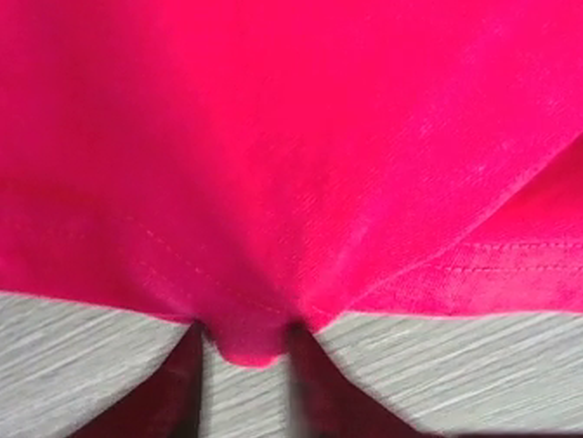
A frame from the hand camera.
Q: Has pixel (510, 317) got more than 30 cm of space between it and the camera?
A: Nope.
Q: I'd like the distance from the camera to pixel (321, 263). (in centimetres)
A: Approx. 12.5 cm.
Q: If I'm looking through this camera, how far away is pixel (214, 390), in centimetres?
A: Approx. 18.3 cm.
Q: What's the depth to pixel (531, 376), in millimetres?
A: Approx. 192 mm.
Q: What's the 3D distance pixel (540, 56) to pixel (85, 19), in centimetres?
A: Approx. 6.8 cm.
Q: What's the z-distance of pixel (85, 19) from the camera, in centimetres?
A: Approx. 10.1 cm.
